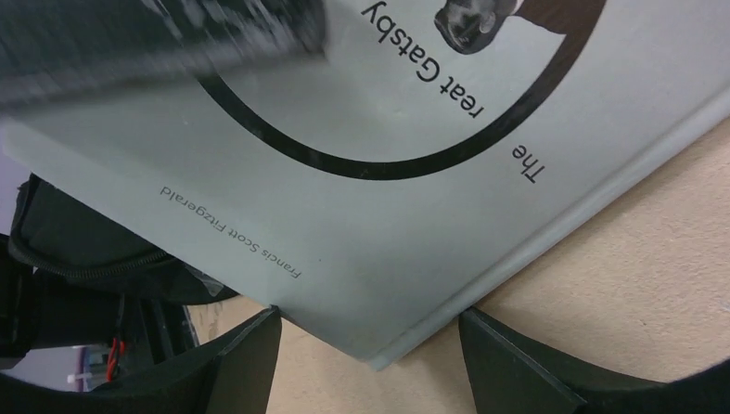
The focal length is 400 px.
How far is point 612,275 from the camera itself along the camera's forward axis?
0.124 metres

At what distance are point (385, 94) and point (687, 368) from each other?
0.375ft

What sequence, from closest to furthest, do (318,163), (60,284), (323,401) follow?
(318,163) < (323,401) < (60,284)

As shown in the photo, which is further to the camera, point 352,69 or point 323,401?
point 323,401

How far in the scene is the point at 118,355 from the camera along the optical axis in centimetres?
33.7

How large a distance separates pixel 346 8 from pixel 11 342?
0.321 metres

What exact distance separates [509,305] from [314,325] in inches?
2.86

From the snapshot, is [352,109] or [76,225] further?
[76,225]

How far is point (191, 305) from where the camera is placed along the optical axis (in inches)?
11.58

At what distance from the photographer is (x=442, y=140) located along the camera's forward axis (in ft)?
0.386

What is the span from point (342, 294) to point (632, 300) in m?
0.094

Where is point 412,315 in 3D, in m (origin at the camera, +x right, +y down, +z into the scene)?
(0.018, 0.040, 0.149)

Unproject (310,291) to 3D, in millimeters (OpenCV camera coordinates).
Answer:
(-20, 30, 144)

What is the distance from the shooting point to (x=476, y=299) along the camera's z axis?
14.3 centimetres

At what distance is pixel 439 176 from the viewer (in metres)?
0.123

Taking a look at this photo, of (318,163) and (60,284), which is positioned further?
(60,284)

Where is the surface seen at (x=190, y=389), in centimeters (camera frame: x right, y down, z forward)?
(-3.1, 3.2, 7.1)

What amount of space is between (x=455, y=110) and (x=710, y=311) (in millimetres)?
90

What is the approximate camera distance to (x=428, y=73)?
108 millimetres

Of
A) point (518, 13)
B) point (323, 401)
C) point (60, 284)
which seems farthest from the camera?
point (60, 284)

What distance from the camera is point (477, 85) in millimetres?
110

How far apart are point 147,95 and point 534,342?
0.393 feet

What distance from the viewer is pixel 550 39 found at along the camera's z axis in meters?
0.104
